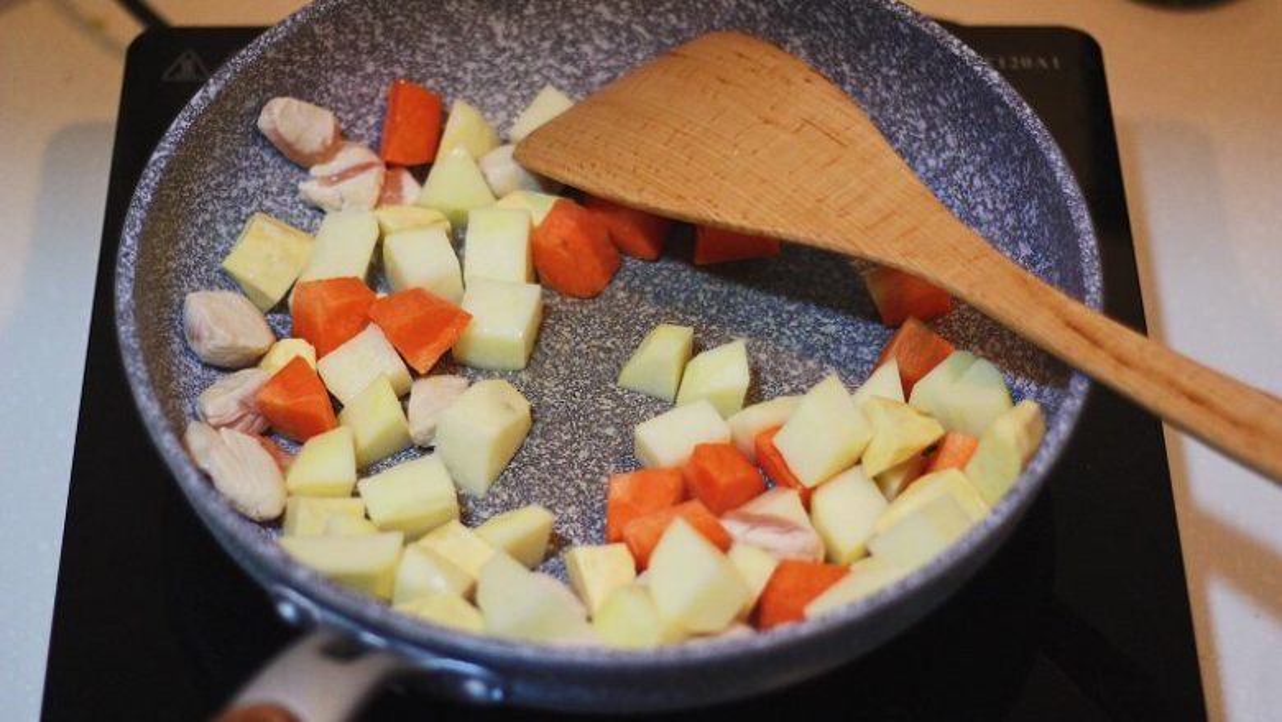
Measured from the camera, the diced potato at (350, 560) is 0.463 m away.
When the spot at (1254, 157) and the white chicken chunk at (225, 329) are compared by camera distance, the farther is the spot at (1254, 157).
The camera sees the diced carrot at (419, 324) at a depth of 0.528 m.
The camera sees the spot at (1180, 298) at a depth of 0.572 m.
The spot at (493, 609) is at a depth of 0.462 m.
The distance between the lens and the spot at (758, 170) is 0.528 m.
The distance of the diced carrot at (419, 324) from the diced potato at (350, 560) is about 0.084 m.
